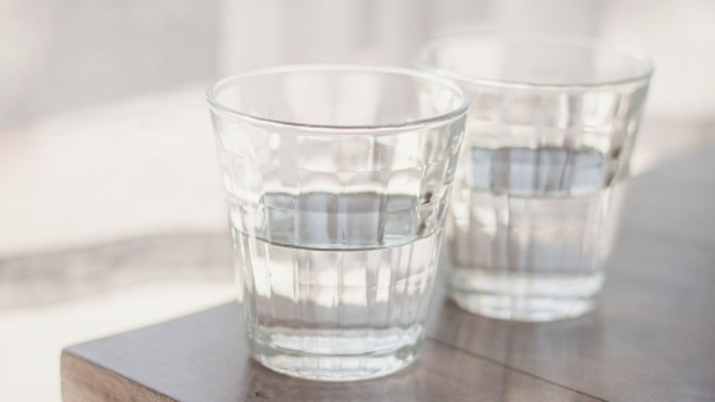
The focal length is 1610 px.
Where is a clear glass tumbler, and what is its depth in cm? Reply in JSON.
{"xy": [337, 209], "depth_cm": 50.5}
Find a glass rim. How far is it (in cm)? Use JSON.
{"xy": [341, 68], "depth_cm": 56.0}
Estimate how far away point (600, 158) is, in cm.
58.3
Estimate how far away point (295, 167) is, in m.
0.509
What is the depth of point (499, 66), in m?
0.645
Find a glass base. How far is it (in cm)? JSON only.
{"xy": [334, 351], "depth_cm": 52.5}
